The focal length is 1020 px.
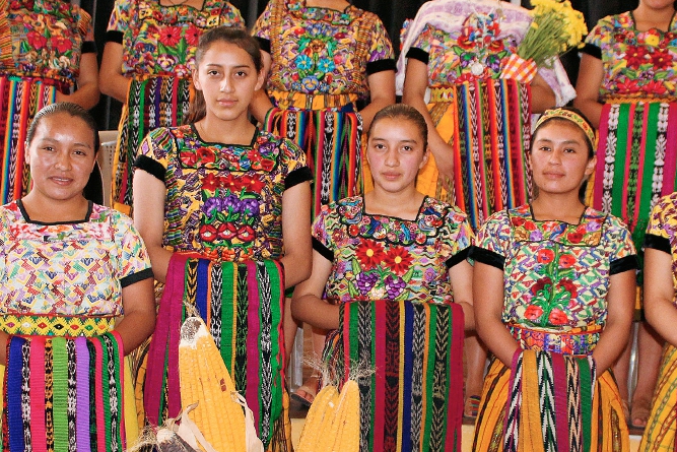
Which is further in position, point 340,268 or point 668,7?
point 668,7

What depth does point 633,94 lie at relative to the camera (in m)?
3.35

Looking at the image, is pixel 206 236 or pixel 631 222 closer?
pixel 206 236

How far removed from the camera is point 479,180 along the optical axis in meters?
3.26

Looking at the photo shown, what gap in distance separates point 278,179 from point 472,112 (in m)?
0.91

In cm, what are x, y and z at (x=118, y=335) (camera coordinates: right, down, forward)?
(-50, 25, 236)

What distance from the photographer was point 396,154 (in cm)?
257

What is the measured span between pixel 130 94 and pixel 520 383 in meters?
1.68

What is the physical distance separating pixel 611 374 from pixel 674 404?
0.20 meters

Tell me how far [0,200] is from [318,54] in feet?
3.85

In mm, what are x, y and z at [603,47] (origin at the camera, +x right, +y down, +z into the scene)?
(892, -602, 3392)

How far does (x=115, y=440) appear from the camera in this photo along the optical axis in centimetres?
233

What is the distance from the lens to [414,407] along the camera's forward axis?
8.22 ft

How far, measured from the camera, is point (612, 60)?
3.37m

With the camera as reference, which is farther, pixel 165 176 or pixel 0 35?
pixel 0 35

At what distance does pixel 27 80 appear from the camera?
3.46 m

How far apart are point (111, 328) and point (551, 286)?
1.06 meters

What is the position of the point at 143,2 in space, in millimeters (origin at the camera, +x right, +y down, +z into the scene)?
(-649, -746, 3460)

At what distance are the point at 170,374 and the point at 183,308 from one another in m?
0.16

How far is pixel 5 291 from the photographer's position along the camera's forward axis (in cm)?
229

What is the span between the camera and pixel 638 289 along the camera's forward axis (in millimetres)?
3147
